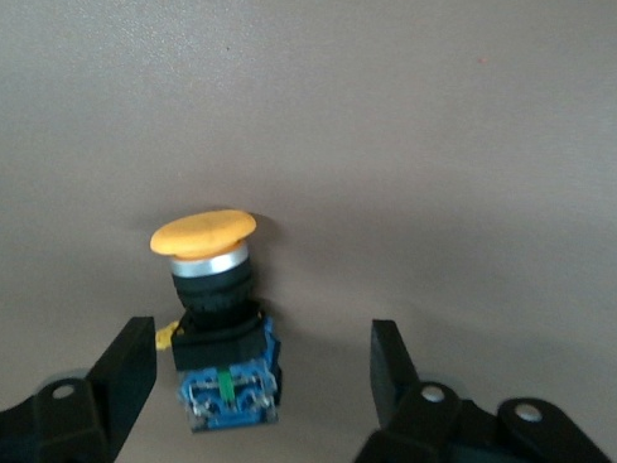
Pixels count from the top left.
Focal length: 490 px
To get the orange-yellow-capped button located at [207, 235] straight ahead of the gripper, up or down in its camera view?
up

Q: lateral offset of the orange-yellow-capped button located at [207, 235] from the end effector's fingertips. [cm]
left by 2

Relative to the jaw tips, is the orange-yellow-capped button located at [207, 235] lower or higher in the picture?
higher

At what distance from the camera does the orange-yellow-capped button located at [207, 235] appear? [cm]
17

